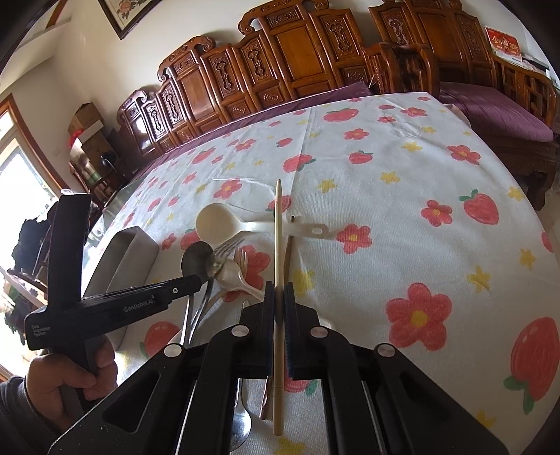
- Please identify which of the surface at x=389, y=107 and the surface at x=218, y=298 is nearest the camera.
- The surface at x=218, y=298.
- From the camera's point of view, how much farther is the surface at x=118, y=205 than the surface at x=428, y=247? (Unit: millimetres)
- 566 millimetres.
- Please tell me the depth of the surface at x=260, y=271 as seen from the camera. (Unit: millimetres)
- 218 millimetres.
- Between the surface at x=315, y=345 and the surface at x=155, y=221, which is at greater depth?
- The surface at x=155, y=221.
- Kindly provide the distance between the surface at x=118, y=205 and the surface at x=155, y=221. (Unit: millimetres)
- 530 millimetres.
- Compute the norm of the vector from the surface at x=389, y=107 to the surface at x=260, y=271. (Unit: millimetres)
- 418 millimetres.
